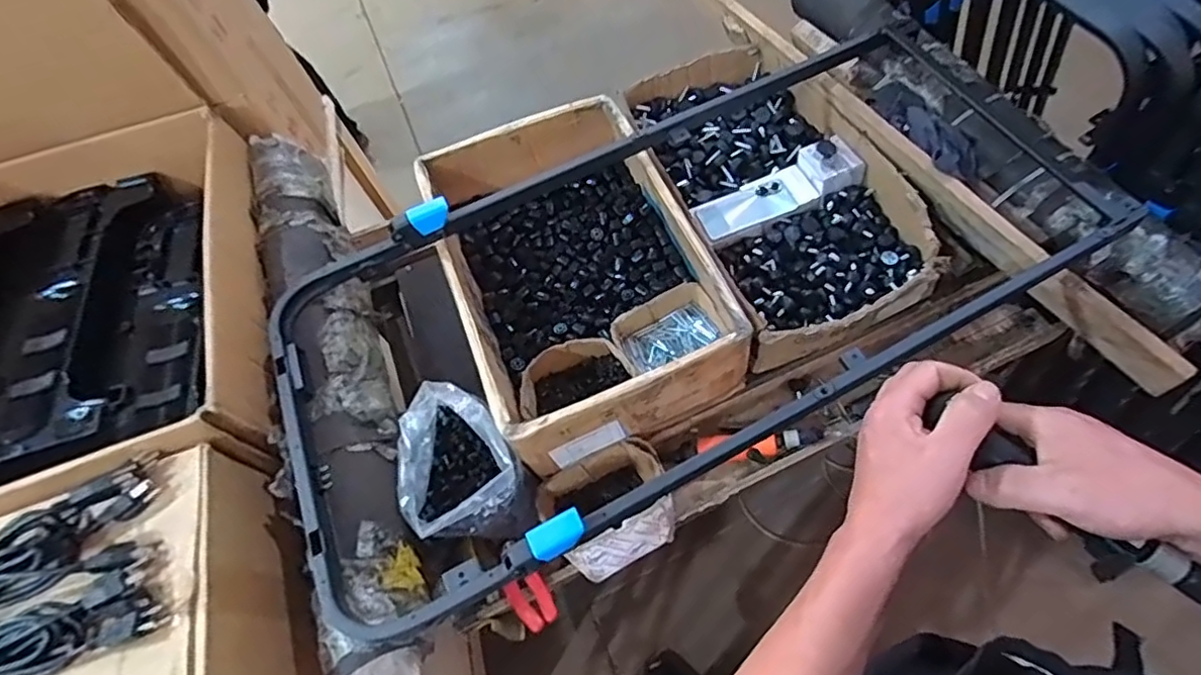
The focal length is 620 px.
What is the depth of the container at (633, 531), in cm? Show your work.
Edge pixels: (541, 519), (654, 452)
Actual span ≈ 18.1 cm
Apparent span = sqrt((654 - 541)^2 + (519 - 452)^2) = 131 px
Depth = focal length * actual span / apparent span = 620 * 18.1 / 131 = 85.7 cm
